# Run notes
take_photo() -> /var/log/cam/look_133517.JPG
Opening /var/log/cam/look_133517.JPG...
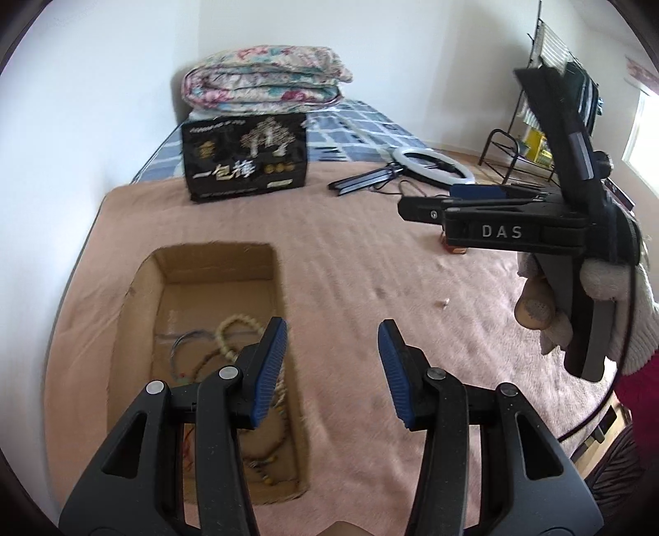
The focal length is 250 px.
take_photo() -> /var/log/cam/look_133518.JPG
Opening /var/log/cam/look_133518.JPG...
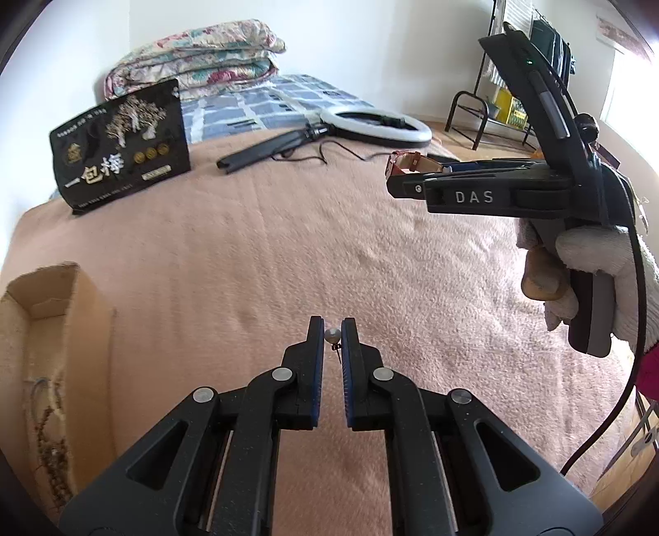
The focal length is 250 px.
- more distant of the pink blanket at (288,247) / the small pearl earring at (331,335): pink blanket
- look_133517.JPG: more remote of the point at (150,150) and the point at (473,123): point at (473,123)
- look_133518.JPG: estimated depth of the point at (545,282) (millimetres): 119
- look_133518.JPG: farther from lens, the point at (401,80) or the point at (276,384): point at (401,80)
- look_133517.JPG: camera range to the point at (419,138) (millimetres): 1741
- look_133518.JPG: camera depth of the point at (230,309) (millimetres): 192
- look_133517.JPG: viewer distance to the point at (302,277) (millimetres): 337
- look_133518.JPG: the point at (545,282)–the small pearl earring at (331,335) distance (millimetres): 139
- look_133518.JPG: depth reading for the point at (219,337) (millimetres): 175
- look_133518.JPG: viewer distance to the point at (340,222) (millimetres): 275
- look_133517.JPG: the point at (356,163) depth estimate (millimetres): 595
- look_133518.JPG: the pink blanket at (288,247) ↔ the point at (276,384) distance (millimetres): 184
